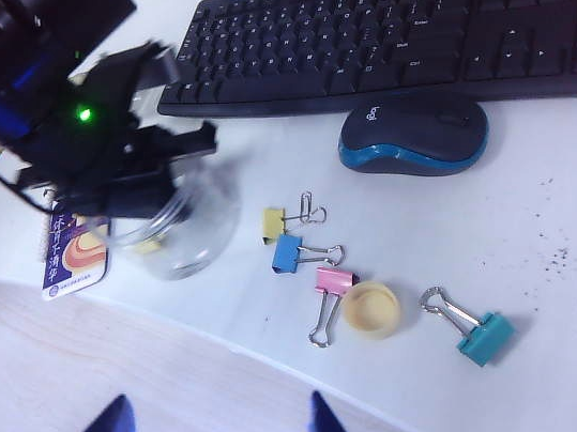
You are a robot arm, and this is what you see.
Q: In terms of the image's left and right, which way does the blue clip at pixel (286, 259) go to reach the mouse at pixel (419, 134)?
A: right
Q: Which horizontal direction in the frame leads the teal clip at pixel (490, 334) to the blue clip at pixel (286, 259)?
A: left
Q: With the blue clip at pixel (286, 259) as the fixed target, is the teal clip at pixel (490, 334) moved down or up in the image?
A: up
